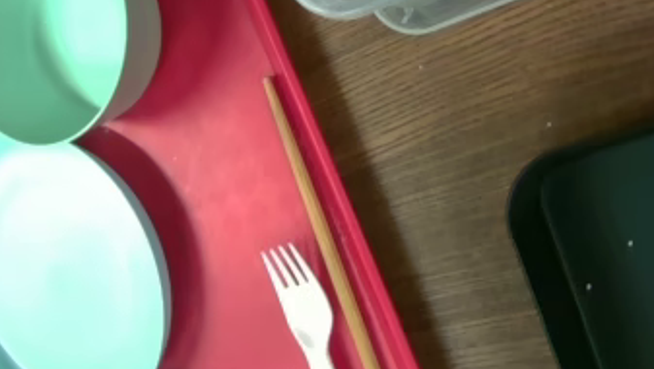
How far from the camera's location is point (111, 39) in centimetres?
33.3

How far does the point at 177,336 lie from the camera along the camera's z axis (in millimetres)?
352

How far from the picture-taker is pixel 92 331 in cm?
37.1

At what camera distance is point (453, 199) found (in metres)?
0.29

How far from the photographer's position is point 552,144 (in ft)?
0.88

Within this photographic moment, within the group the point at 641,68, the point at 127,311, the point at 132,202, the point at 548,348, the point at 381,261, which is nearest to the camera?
the point at 641,68

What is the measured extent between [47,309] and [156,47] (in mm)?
186

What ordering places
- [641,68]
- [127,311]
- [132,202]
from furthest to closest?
[127,311] > [132,202] > [641,68]

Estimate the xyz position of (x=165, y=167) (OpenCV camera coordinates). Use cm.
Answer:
(-8.8, -0.9, 33.7)

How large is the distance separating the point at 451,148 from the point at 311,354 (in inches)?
4.82

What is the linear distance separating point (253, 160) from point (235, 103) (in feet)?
0.10

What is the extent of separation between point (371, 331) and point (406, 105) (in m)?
0.11

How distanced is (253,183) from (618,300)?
0.17 m

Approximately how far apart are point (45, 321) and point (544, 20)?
330 mm

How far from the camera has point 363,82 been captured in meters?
0.29

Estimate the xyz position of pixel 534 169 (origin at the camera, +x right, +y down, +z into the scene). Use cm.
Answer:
(8.6, -0.6, 26.7)

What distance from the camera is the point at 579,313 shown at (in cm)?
27.3

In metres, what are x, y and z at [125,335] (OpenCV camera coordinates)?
(-0.118, 0.088, 0.361)

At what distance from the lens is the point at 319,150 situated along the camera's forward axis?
28.7 centimetres

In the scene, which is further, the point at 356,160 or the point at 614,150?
the point at 356,160

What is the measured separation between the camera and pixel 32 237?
378 mm

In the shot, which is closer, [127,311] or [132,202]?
[132,202]
